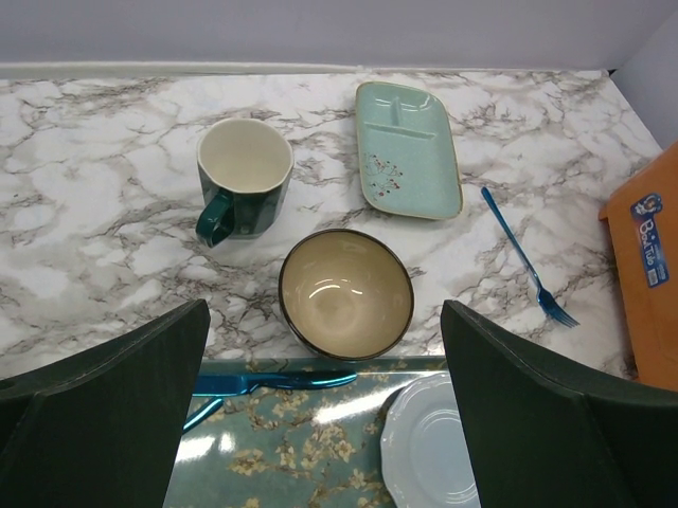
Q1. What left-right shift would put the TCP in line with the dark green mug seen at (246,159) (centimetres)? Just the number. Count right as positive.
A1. -8.2

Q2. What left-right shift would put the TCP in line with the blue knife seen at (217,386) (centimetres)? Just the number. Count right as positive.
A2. -10.6

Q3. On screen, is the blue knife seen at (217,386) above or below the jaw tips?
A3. below

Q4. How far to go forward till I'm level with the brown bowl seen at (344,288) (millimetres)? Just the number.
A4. 176

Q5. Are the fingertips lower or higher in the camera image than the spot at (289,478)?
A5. higher

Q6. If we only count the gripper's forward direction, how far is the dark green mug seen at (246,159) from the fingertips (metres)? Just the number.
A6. 0.235

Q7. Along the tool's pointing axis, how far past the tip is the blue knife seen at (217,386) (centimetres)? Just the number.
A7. 7.0

